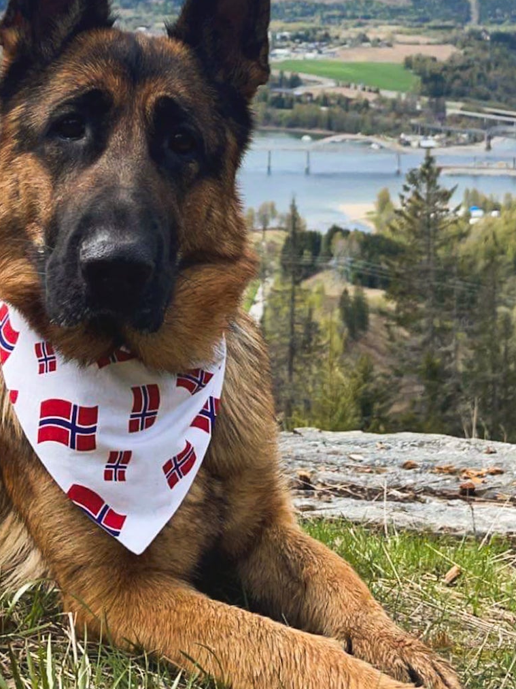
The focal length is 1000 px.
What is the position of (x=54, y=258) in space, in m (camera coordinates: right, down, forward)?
(-0.92, -0.39, 4.61)

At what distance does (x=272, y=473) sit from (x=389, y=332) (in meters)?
66.2

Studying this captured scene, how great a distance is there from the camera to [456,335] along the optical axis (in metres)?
68.3

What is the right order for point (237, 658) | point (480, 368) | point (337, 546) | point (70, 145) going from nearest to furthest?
point (237, 658), point (70, 145), point (337, 546), point (480, 368)

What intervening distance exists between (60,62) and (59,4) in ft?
1.07

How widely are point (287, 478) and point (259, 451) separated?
10.9ft

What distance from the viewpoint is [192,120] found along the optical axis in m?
5.01

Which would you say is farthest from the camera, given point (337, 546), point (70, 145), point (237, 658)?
point (337, 546)

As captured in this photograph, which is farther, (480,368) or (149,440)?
(480,368)

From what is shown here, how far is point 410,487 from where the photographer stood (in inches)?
340

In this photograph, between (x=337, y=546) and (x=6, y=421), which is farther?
(x=337, y=546)

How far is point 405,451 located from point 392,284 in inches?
2427

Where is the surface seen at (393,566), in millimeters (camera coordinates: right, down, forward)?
(814, 1318, 6005)

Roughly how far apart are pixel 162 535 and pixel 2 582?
0.77 meters

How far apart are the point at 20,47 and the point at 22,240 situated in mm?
1009

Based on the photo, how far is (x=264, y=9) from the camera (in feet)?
17.9

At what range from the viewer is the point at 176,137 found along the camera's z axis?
499 centimetres

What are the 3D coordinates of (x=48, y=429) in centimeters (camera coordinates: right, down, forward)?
(-95, 38, 468)

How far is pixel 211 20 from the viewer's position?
540 cm

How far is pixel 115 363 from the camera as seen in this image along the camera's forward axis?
4.94 metres

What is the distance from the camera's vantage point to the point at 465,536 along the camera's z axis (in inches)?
278

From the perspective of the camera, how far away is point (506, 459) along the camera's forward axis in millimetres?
9584

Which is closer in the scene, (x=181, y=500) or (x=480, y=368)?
(x=181, y=500)
